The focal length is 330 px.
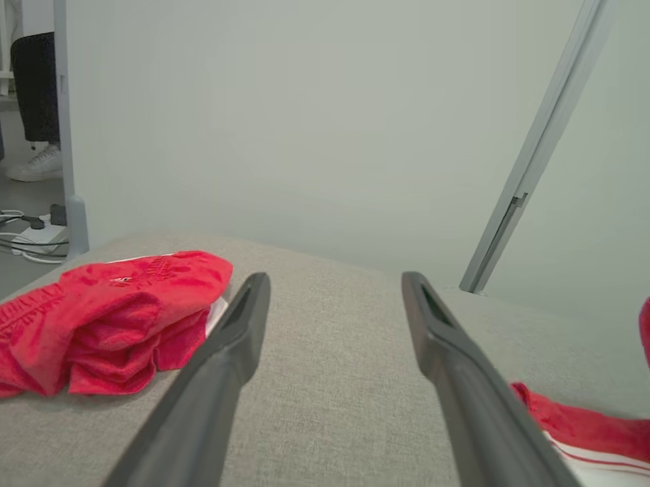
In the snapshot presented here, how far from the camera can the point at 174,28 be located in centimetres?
67.0

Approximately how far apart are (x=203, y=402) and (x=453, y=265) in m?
0.811

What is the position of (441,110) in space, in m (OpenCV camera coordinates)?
(0.240, -0.275, 0.682)

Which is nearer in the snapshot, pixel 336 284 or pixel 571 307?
pixel 336 284

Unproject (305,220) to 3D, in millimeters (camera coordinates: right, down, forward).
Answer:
(-46, -53, 791)

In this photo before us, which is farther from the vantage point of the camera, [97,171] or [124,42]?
[97,171]

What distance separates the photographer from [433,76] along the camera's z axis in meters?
0.661

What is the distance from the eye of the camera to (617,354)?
1.343ft

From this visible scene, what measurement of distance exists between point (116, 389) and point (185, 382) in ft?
0.648

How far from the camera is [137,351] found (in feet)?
0.752

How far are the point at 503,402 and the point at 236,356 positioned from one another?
0.057 meters

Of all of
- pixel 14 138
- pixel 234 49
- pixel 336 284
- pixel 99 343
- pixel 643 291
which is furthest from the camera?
pixel 14 138

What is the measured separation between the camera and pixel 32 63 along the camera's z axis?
1215 millimetres

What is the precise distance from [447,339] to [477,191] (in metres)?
0.744

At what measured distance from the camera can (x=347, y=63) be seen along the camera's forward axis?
0.667 m

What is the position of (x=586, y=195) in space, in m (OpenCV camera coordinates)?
(0.595, -0.110, 0.717)

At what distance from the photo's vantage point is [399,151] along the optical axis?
71.8 cm

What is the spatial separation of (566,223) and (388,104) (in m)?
0.499

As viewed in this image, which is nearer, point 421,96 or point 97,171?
point 421,96

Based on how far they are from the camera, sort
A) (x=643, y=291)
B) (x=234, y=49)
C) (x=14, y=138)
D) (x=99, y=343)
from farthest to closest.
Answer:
(x=14, y=138) > (x=643, y=291) > (x=234, y=49) > (x=99, y=343)

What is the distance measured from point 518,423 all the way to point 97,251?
19.29 inches

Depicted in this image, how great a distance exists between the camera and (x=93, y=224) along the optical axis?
86.1 centimetres

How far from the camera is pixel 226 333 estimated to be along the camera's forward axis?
0.079m
